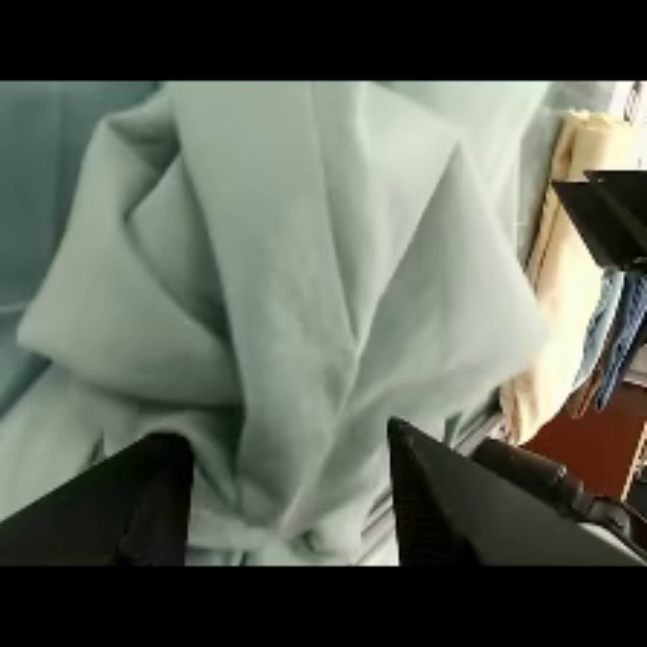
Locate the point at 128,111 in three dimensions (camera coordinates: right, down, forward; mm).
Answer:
(-48, -62, 193)

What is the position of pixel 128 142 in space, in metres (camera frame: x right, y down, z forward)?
(-0.047, -0.052, 0.189)

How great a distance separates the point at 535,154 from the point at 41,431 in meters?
0.455

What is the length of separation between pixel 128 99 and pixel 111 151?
0.020 meters

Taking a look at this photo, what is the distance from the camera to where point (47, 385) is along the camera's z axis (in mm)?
196

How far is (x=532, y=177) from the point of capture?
549 millimetres

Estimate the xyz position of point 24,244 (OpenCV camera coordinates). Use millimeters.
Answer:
(-72, -24, 180)

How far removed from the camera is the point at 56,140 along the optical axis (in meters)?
0.181

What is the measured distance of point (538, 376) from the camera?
64.3cm

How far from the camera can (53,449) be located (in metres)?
0.202

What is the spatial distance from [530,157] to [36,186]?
0.433 meters

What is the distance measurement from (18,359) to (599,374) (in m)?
1.121

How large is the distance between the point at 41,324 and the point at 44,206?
0.031 meters

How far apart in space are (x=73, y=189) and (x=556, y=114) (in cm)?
46.6

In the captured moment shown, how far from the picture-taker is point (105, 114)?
0.192 metres

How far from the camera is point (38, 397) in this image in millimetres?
195

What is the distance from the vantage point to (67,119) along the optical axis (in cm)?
18.2

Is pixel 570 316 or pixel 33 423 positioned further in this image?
pixel 570 316

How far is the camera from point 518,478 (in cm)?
60.9

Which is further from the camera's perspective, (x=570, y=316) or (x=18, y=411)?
(x=570, y=316)
